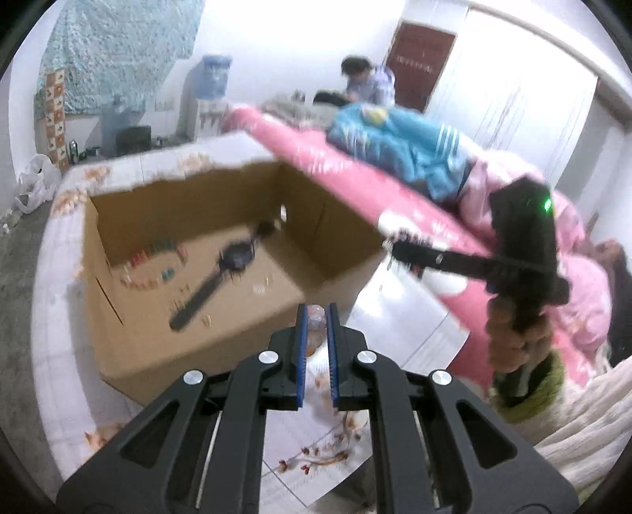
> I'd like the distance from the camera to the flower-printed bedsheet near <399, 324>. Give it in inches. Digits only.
12.9
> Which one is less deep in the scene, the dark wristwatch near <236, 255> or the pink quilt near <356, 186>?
dark wristwatch
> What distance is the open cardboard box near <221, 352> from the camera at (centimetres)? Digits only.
15.0
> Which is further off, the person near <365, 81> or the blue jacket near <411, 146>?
person
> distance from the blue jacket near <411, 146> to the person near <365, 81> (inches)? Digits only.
50.0
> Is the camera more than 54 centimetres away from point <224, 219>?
nope
